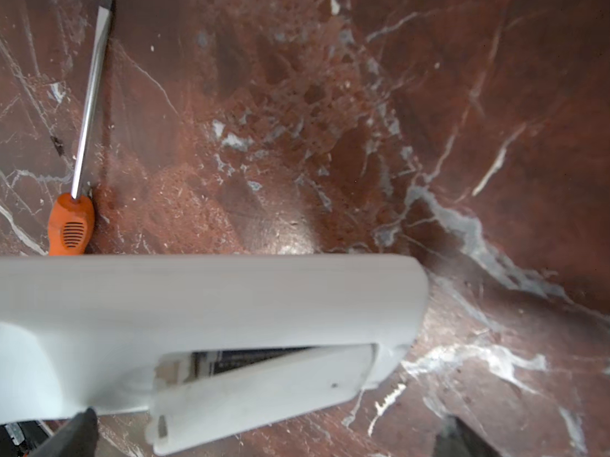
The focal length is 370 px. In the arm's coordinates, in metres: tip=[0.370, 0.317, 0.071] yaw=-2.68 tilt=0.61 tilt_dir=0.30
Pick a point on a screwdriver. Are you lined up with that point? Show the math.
Screwdriver: pixel (70, 228)
Going straight down, the gripper lands at: (268, 415)
Gap right in the picture ≈ -0.149 m
Gap up in the picture ≈ 0.003 m
Picture right, in the arm's axes = (cos(yaw), sin(yaw)) = (cos(-2.68), sin(-2.68)) = (-0.895, -0.445)
Picture up, in the arm's axes = (-sin(yaw), cos(yaw)) = (0.445, -0.895)
Move = gap right * picture right + gap up * picture up = -0.149 * (-0.895, -0.445) + 0.003 * (0.445, -0.895) = (0.135, 0.064) m
Target = tip + move = (0.370, 0.317) + (0.135, 0.064) = (0.505, 0.381) m
Length of the move = sqrt(0.135^2 + 0.064^2) = 0.149 m
Lined up (within 0.02 m)? 0.149 >= 0.02, so no
